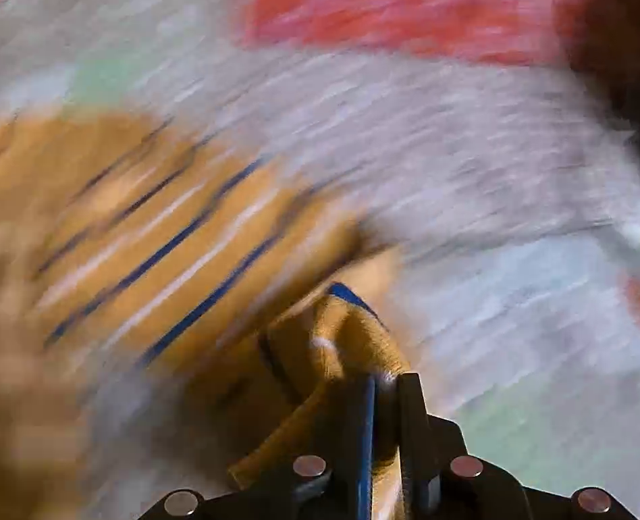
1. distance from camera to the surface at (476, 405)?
Roughly 8.1 in.
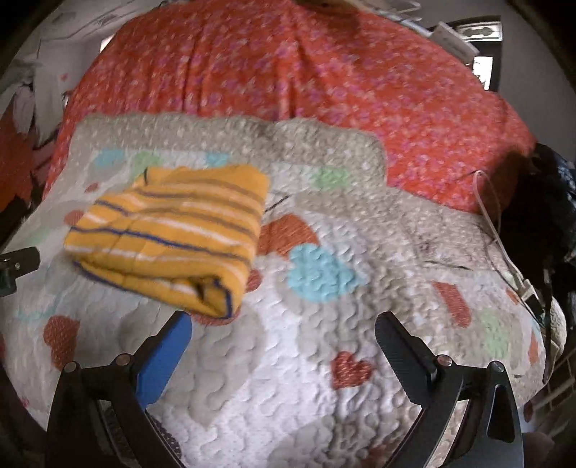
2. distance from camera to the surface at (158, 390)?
Roughly 2.5 in.
